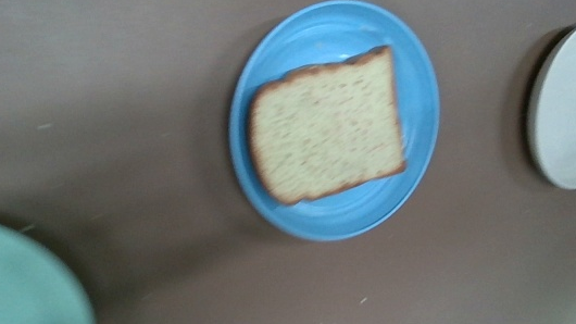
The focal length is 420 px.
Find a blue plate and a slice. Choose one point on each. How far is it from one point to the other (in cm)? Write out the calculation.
Blue plate: at (334, 30), depth ≈ 35.0 cm
Slice: at (324, 123), depth ≈ 35.4 cm
Difference across the image ≈ 7.7 cm
Depth difference = 35.4 - 35.0 = 0.4 cm
Distance = √(difference across the image² + depth difference²) = √(7.7² + 0.4²) = 7.7 cm
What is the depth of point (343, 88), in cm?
35.6
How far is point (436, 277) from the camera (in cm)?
48.3
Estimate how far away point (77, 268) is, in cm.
31.3
